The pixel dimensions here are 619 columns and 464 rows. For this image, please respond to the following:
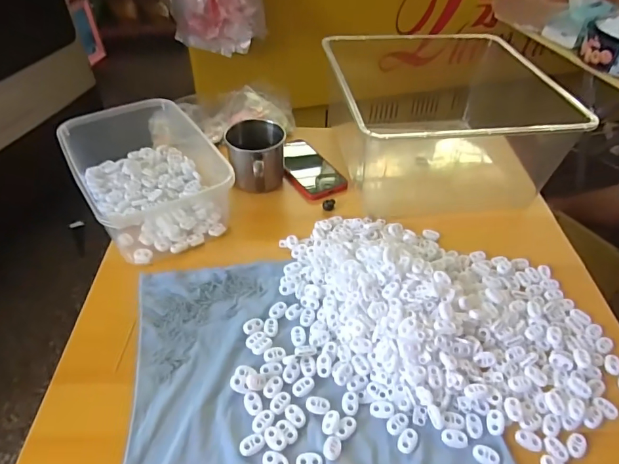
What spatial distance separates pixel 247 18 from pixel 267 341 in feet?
2.702

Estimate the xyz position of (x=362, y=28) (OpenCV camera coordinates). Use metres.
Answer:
(0.155, -0.597, 1.302)

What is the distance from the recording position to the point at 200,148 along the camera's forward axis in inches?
24.11

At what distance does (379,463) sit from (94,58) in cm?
212.8

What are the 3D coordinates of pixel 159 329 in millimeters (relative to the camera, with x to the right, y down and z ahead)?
(-158, 102, 466)

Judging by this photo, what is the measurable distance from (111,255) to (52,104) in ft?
2.884

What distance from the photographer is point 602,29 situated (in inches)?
39.60

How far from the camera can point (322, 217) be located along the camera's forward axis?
2.033 feet

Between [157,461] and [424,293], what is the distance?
0.982 ft

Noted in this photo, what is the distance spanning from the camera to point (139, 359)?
44.1cm

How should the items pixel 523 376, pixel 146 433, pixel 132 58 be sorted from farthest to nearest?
pixel 132 58 > pixel 523 376 > pixel 146 433

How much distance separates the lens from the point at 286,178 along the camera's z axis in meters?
0.661

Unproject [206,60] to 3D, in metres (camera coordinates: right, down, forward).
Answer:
(-0.253, -0.420, 1.089)

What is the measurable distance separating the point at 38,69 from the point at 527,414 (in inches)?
50.80

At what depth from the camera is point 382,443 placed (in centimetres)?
39.2

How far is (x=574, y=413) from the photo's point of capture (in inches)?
16.11

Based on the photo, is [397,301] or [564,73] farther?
[564,73]

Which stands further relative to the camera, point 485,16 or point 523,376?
point 485,16

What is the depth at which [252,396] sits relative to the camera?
0.417 m

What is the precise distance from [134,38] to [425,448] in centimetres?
244.3

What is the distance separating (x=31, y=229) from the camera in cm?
118.1

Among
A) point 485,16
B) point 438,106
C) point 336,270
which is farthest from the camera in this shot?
point 438,106

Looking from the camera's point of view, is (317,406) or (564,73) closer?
(317,406)
